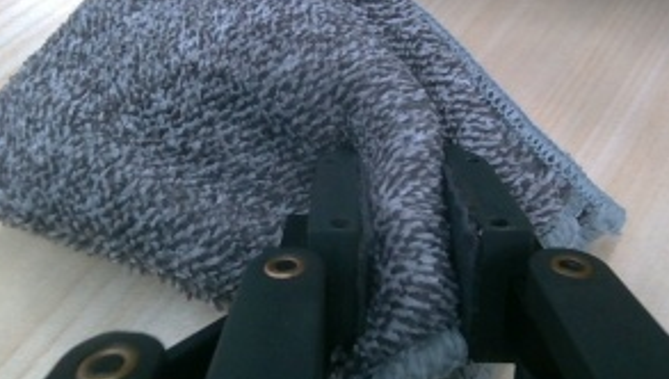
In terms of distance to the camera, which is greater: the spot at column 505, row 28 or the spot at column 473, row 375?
The more distant is the spot at column 505, row 28.
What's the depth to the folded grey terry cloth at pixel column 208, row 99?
It's about 3.8 inches away.
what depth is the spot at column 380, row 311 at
About 3.1 inches from the camera.
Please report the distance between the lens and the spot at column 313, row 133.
Its depth is about 3.8 inches.
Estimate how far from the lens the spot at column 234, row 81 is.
The spot at column 234, row 81 sits about 3.7 inches away.
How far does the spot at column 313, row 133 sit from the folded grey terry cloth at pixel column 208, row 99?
0.8 inches
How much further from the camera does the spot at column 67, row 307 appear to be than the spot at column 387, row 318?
The spot at column 67, row 307 sits 1.7 inches further back.
